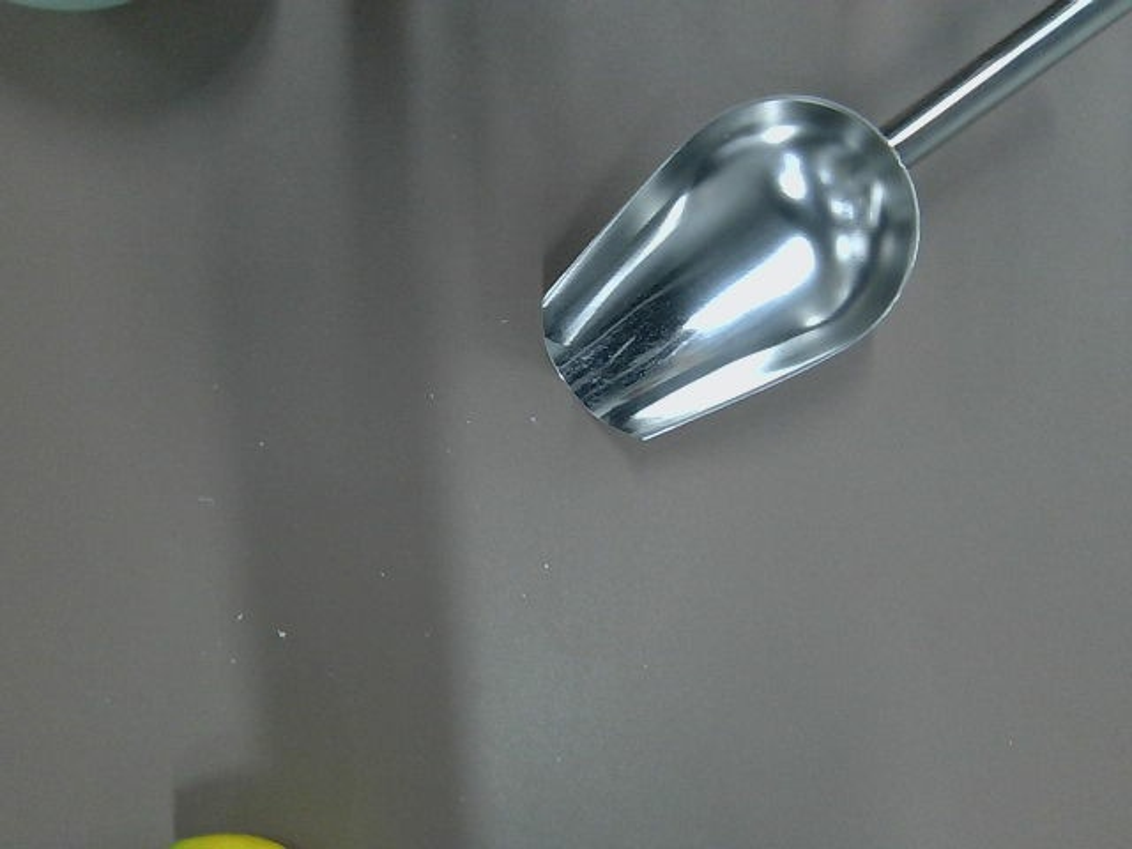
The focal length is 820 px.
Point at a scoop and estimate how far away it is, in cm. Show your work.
Pixel: (743, 266)
Edges: (764, 99), (913, 265)
Size in pixels = sqrt((913 - 764)^2 + (265 - 99)^2) = 223 px
Physical size ≈ 8.0 cm
Depth = focal length * physical size / size in pixels = 820 * 8.0 / 223 = 29.4 cm
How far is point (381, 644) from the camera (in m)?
0.353
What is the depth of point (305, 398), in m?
0.343
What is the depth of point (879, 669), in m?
0.352
